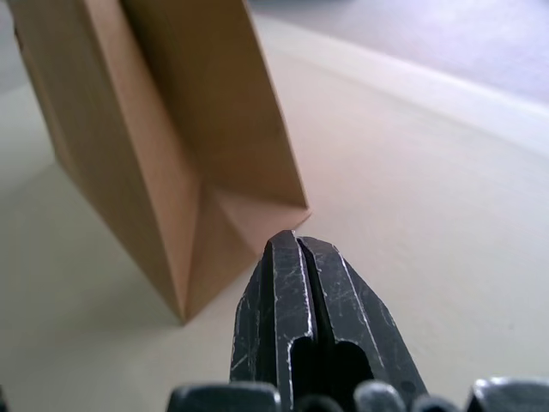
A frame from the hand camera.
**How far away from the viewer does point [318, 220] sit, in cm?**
It's about 20.7 cm away.

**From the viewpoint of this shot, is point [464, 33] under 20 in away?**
Yes

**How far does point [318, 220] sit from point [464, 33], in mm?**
Around 268 mm.

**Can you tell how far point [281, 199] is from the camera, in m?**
Its depth is about 0.211 m.

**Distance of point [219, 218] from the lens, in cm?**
It's roughly 19.6 cm from the lens.

